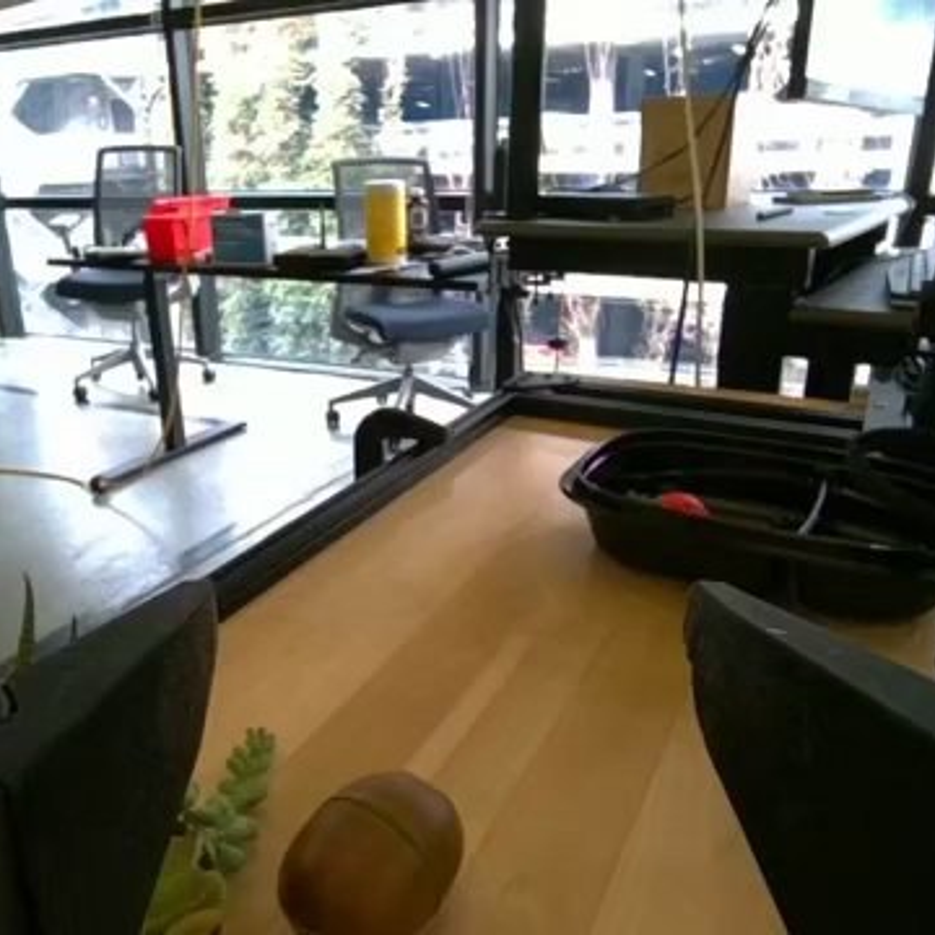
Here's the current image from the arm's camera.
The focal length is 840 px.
Are my finger tips less than 10 inches off from the brown fruit at (367,871)?
a: Yes b: No
a

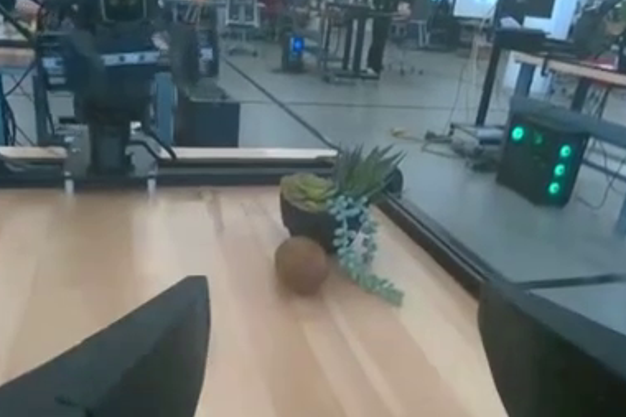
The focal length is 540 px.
Are my finger tips less than 30 inches off from the brown round fruit at (300,261)?
a: No b: Yes
b

